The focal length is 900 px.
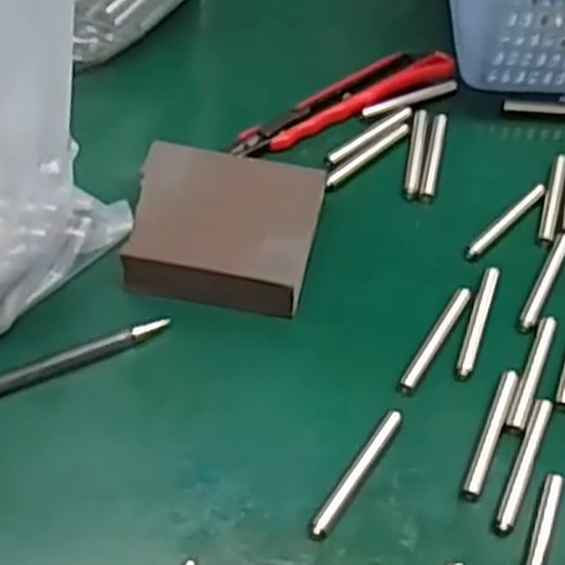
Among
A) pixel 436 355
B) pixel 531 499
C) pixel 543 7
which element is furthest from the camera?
pixel 543 7

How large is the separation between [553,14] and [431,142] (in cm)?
11.8

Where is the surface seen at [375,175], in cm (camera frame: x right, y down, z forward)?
(4.6, -5.3, 44.4)

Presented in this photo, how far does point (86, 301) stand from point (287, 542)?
0.143 m

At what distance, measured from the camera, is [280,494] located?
1.110 ft

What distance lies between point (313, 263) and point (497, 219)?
0.298 feet

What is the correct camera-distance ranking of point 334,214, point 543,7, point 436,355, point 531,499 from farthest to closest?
point 543,7
point 334,214
point 436,355
point 531,499

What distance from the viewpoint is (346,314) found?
0.394 m

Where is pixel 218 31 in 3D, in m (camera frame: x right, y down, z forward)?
(-0.039, -0.154, 0.553)

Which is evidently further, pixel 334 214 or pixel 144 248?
pixel 334 214

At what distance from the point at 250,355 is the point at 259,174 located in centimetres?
8.3

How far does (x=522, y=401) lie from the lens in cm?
35.9

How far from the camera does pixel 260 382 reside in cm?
37.3

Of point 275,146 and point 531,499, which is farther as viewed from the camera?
point 275,146

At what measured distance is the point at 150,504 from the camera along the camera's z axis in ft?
1.100

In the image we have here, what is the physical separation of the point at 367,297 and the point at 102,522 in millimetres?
148

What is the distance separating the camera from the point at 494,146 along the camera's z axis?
45.5 centimetres

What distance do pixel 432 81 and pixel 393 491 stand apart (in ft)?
0.781

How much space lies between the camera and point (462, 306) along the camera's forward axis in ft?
1.270

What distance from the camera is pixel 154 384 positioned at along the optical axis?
1.209 feet

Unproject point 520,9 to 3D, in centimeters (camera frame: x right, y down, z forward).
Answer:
(13.2, -15.2, 49.2)

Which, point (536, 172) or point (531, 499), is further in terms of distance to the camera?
point (536, 172)

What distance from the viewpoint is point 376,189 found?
438 millimetres
